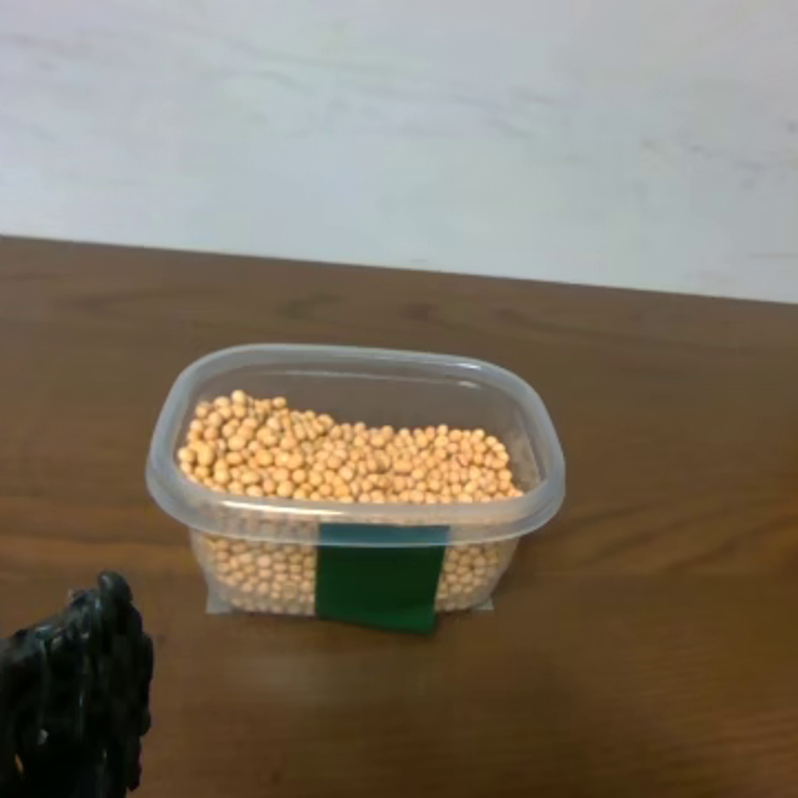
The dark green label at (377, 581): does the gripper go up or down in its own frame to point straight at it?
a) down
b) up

a

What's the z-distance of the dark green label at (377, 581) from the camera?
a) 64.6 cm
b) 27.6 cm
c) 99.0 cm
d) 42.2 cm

b

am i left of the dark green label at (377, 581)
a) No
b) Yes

a

